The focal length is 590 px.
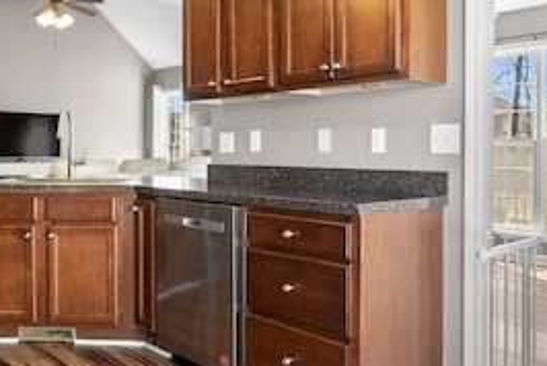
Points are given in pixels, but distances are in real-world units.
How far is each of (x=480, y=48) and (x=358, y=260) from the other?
101 centimetres

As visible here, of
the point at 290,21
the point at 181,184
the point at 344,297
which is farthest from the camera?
the point at 181,184

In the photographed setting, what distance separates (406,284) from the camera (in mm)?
2367

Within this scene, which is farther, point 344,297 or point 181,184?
point 181,184

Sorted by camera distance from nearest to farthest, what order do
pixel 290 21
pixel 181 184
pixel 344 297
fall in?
pixel 344 297
pixel 290 21
pixel 181 184

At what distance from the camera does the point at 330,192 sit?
2.89 m

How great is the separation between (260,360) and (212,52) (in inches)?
61.2

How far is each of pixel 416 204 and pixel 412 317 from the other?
0.44m

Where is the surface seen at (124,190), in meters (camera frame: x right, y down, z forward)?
(-0.83, 0.04, 3.17)

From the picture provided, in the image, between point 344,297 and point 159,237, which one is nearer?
point 344,297

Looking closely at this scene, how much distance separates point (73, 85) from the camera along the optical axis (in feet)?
25.4

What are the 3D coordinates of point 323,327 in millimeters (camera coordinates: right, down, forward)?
(173, 534, 2259)

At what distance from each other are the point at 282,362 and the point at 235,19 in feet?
5.39

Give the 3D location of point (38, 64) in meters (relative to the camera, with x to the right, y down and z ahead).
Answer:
(-3.08, -1.54, 7.37)

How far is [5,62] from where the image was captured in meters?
7.04

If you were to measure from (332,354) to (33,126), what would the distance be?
607 centimetres

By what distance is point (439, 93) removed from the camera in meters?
2.57

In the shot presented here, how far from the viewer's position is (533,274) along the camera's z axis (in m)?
2.45

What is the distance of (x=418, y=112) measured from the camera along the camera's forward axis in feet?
8.70

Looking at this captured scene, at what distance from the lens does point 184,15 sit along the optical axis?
3.26 meters

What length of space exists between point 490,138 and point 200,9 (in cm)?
161

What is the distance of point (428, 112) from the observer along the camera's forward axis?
103 inches
